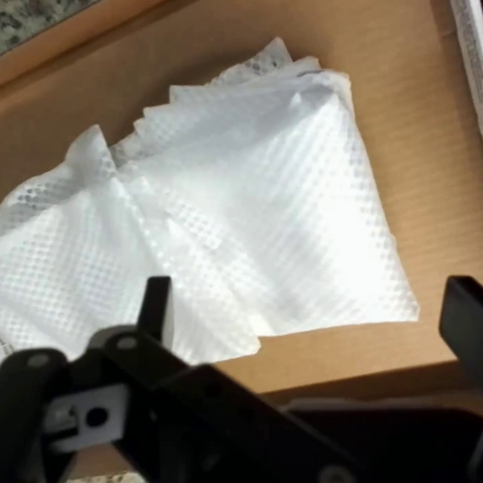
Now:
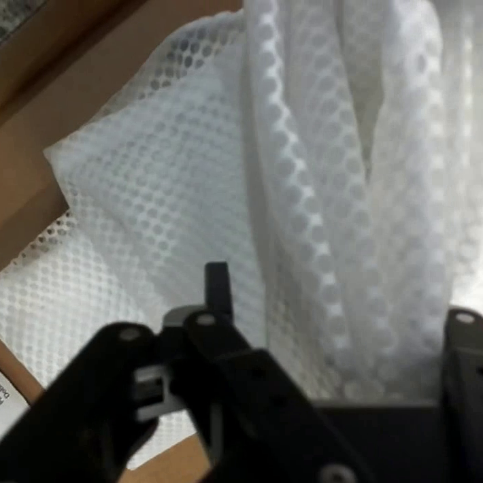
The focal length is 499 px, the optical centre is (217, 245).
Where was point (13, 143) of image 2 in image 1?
[14, 111]
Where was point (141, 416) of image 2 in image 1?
on the gripper
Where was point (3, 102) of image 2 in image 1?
[10, 79]
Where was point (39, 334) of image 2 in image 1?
[3, 260]
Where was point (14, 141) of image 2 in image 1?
[14, 110]
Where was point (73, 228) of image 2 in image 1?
[40, 194]
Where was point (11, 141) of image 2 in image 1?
[12, 110]
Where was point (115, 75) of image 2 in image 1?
[97, 82]
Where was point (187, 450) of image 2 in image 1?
hidden
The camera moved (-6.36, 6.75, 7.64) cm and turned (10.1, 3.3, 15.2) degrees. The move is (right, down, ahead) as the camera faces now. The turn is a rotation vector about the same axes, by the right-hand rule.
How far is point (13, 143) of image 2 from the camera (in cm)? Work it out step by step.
Match in image 1: (14, 111)
Lens distortion: small
Corrected for the turn = (14, 111) rotated by (-10.1, -3.3, -15.2) degrees = (-32, 260)
Shift in y = 260 - 143 = 117 px
Pixels from centre = 260 - 245 = 15 px
Depth = (focal length · move down - pixels from centre · move ahead) / shift = (499 · 6.75 - 15 · 7.64) / 117 = (3368.25 - 114.6) / 117 = 3253.65 / 117 = 27.8 cm
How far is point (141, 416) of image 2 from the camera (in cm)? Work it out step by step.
Match in image 1: it moves with the camera, so can't triangulate
Depth ≈ 11.6 cm
